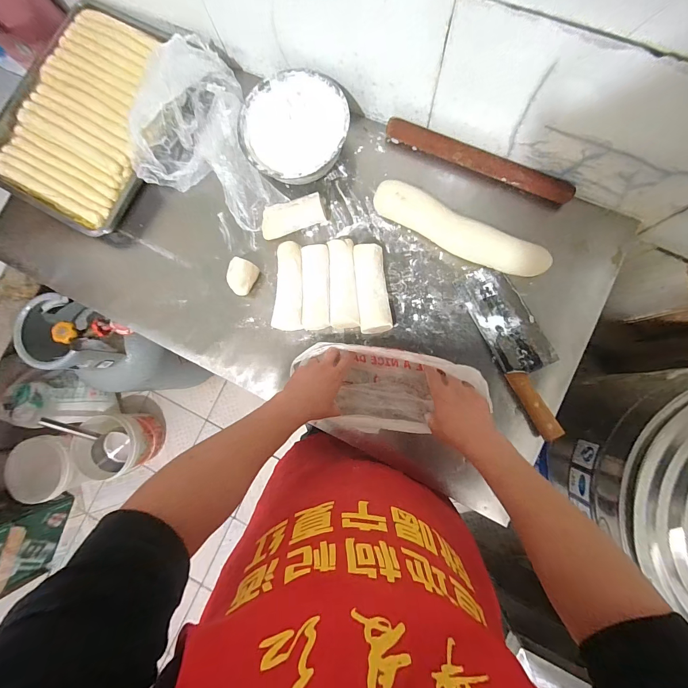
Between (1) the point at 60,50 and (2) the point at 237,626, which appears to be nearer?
(2) the point at 237,626

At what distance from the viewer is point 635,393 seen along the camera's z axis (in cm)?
63.8

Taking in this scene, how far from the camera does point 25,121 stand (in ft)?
2.270

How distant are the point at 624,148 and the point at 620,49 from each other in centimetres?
15.0

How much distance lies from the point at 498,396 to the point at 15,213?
1.059 m

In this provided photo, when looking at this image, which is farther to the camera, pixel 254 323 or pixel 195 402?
pixel 195 402

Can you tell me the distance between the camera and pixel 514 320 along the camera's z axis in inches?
22.84

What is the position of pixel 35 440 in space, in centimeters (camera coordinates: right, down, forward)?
(-122.7, 38.6, 129.0)

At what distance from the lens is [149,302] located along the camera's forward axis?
678mm

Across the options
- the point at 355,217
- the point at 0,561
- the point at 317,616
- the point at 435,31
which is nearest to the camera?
the point at 317,616

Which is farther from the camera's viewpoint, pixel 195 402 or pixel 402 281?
pixel 195 402

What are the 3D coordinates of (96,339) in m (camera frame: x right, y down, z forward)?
(-0.680, -0.012, 0.892)

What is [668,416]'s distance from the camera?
1.765 ft

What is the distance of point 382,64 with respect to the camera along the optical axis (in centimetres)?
53.7

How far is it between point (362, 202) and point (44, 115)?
0.699 m

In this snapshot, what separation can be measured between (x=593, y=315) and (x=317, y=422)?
0.531 meters

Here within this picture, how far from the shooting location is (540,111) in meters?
0.485

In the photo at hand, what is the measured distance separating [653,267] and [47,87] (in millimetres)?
1330

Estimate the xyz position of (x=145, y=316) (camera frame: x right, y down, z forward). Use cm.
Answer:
(-41.3, -5.8, 67.3)

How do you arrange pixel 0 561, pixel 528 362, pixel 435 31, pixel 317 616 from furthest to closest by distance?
pixel 0 561 → pixel 528 362 → pixel 435 31 → pixel 317 616

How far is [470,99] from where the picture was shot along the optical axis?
520 millimetres

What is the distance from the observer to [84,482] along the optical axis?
1.441m

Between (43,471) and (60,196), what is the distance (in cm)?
121.4
